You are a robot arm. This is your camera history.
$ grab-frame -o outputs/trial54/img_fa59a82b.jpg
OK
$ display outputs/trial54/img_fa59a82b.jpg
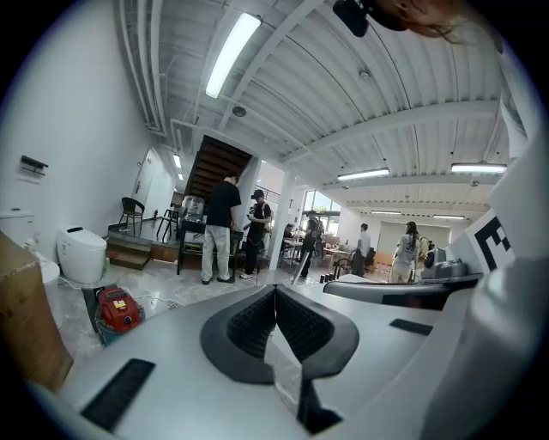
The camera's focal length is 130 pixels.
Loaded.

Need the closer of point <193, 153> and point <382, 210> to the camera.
Point <193, 153>.
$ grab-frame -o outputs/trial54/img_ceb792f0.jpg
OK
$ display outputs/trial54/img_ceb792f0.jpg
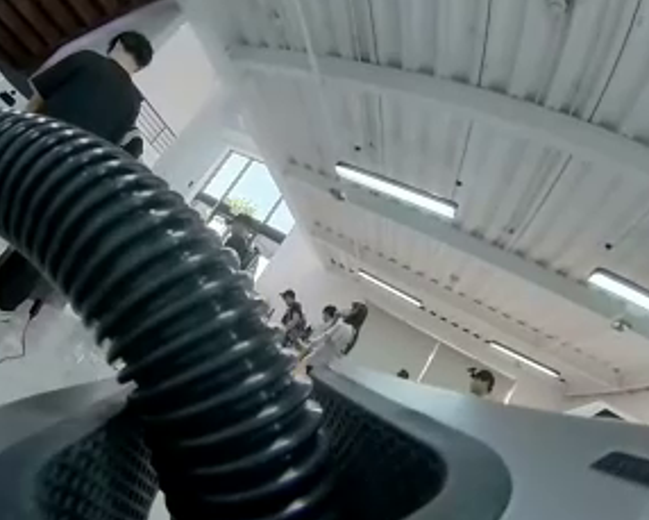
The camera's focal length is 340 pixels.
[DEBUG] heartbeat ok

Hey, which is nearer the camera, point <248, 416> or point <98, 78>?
Point <248, 416>.
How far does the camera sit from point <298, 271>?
19.4 feet.
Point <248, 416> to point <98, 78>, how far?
5.4 feet.
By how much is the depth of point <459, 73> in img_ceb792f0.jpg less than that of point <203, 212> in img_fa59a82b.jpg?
3.8 feet.
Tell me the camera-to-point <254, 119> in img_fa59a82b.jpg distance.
6.7 feet.
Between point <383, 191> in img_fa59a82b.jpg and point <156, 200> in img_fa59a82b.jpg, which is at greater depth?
Point <156, 200> in img_fa59a82b.jpg.
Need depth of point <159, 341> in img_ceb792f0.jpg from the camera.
0.2 feet.
